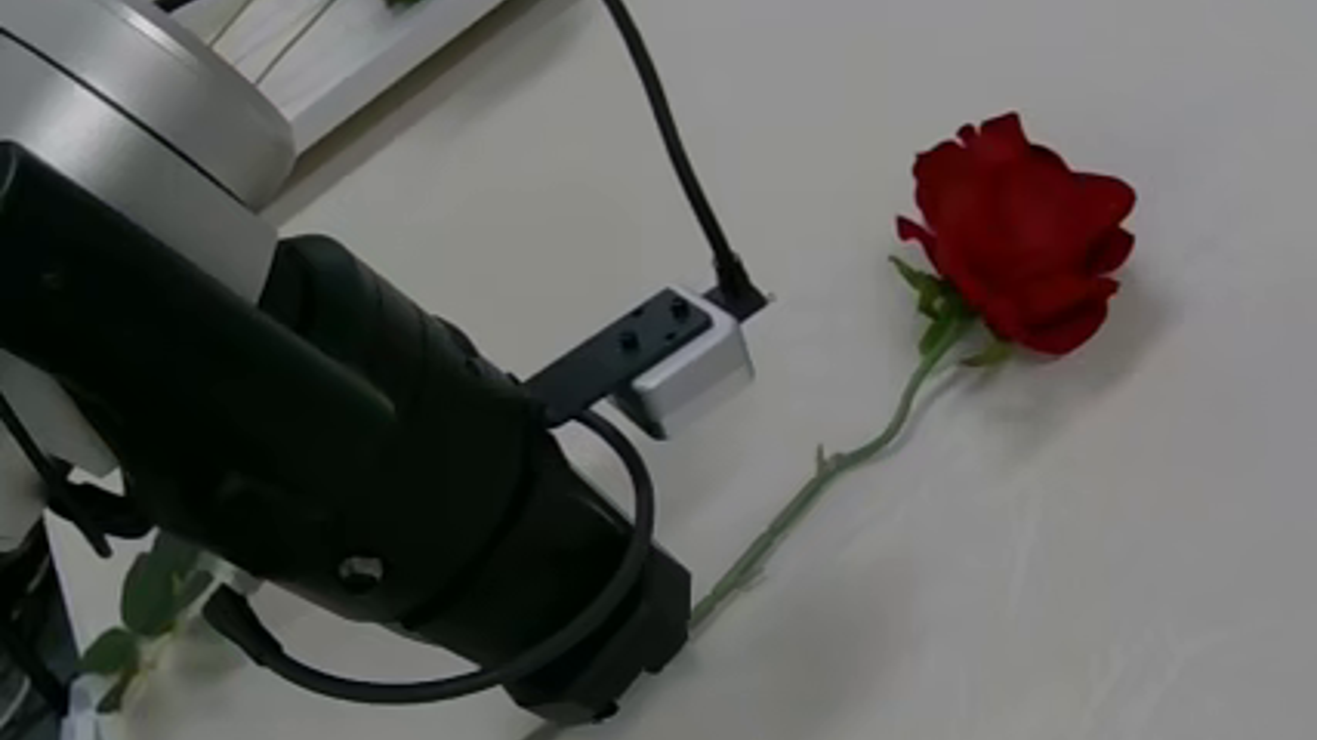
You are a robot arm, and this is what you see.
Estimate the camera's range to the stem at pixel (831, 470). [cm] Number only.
47.8

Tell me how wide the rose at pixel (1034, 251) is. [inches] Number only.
2.4

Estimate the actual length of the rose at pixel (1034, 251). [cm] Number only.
8.7

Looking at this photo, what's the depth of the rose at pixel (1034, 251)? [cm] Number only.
43.6

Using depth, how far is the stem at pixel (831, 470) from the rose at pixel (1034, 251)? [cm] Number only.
11.2

